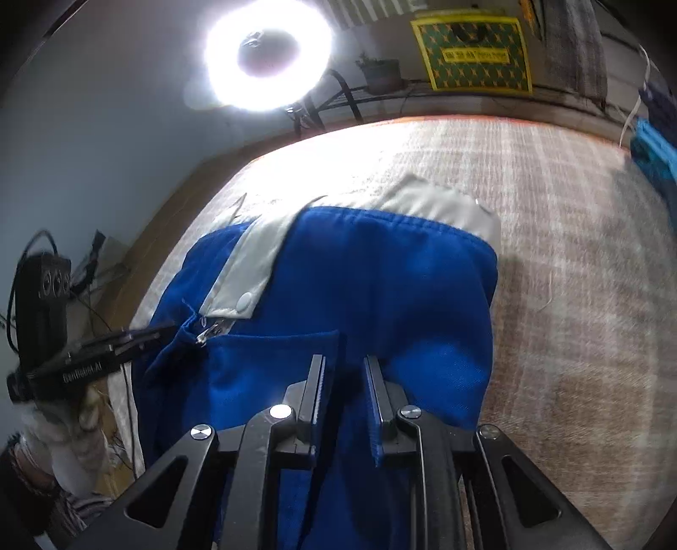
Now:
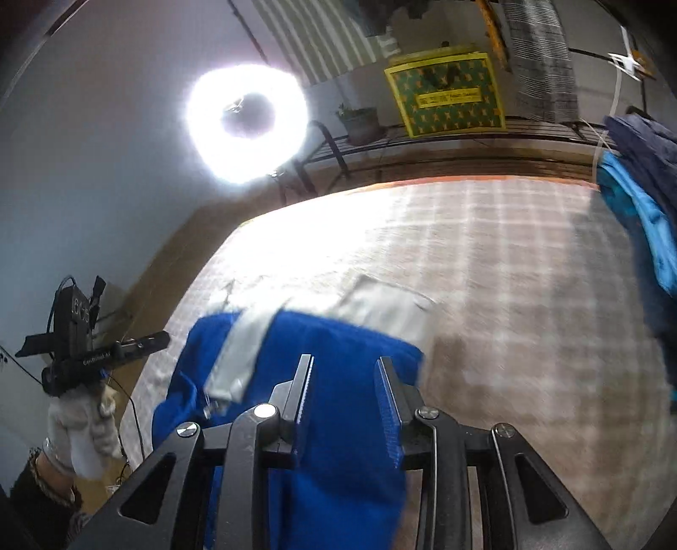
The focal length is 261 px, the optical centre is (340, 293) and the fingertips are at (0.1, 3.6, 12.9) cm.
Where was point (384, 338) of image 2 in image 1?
[449, 229]
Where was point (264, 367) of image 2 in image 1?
[285, 276]
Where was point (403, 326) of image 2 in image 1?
[469, 221]
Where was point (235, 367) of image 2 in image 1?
[244, 278]
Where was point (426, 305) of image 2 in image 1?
[488, 213]
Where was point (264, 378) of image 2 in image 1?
[284, 289]
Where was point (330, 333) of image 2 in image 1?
[378, 224]
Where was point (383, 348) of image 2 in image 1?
[449, 240]
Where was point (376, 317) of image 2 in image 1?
[435, 210]
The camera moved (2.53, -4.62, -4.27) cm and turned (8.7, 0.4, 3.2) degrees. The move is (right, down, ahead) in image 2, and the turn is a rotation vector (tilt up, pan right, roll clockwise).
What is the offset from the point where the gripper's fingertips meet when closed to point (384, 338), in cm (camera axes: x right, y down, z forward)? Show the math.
Same point in image 1: (449, 229)
Lens distortion: small
Without the rotation = (449, 229) rotated by (-8.7, -0.4, -3.2) degrees = (441, 264)
Shift in y = 264 - 338 = -74 px
Pixels from centre = 264 - 293 = -29 px
Depth = (focal length × move down - pixels from centre × move ahead) / shift = (261 × (-4.62) - (-29) × (-4.27)) / (-74) = (-1205.82 - 123.83) / (-74) = -1329.65 / (-74) = 18.0 cm
Right of the camera = (x - centre x) × depth / focal length = (384 - 340) × 18.0 / 261 = 3.0 cm
Down from the camera = (y - centre y) × depth / focal length = (338 - 293) × 18.0 / 261 = 3.1 cm
From the fingertips = (right, down, depth) - fingertips = (3.0, 3.1, 18.0) - (0.1, 3.6, 12.9) = (2.9, -0.5, 5.1) cm
Between the fingers? no
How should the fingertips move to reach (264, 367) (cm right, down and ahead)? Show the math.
Same point in image 1: (285, 276)
Lens distortion: too large to triangulate
Depth ≈ 21.2 cm
Right of the camera ≈ -6.5 cm
Down from the camera ≈ 6.5 cm
From the fingertips = (right, down, depth) - fingertips = (-6.5, 6.5, 21.2) - (0.1, 3.6, 12.9) = (-6.6, 2.9, 8.3) cm
Between the fingers? no
